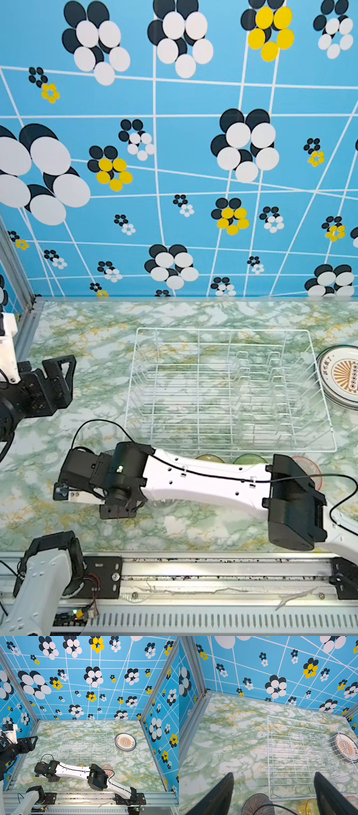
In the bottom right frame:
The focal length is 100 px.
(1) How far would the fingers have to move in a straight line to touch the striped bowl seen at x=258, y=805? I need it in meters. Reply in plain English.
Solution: Measured at the fingertips, my distance to the striped bowl seen at x=258, y=805 is 0.368 meters.
